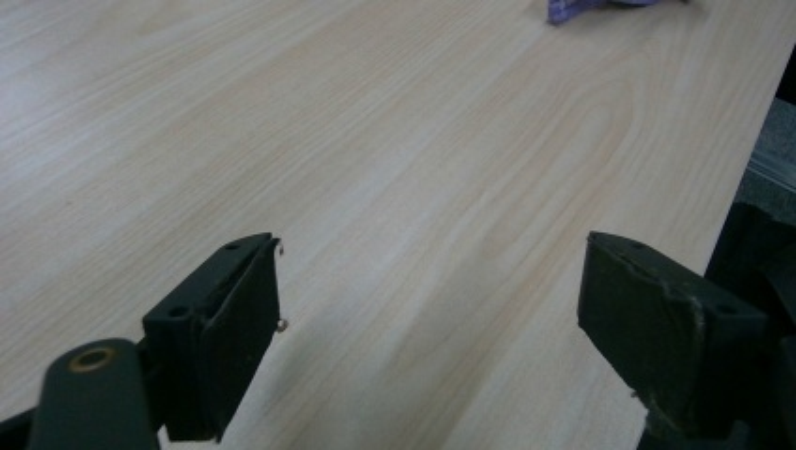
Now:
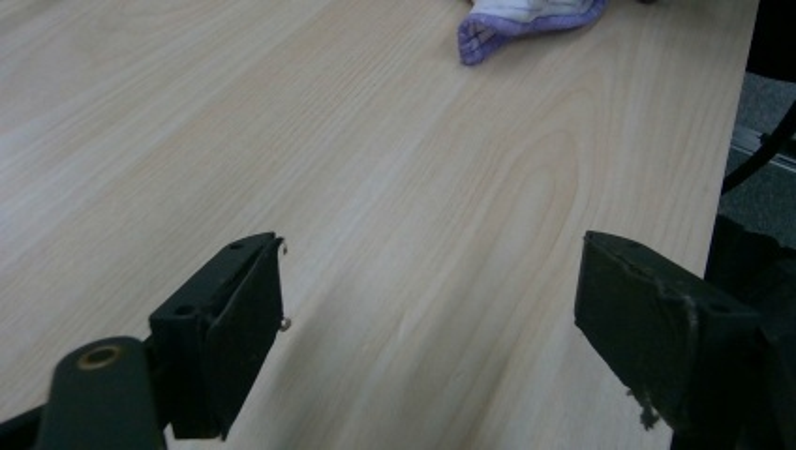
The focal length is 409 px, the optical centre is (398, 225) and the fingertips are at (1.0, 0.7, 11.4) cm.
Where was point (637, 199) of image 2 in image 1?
[679, 142]
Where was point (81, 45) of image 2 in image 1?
out of view
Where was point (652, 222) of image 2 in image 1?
[689, 163]
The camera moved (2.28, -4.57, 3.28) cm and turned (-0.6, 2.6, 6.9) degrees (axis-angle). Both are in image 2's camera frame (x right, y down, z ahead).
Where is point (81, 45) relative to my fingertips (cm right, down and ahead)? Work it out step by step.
Match in image 1: out of view, so can't triangulate
Depth ≈ 17.2 cm
Right of the camera ≈ -13.5 cm
Down from the camera ≈ -7.7 cm
Offset = (right, down, depth) − fingertips = (-13.5, -7.7, 17.2) − (1.0, 0.7, 11.4) = (-14.5, -8.4, 5.8) cm
Between the fingers? no
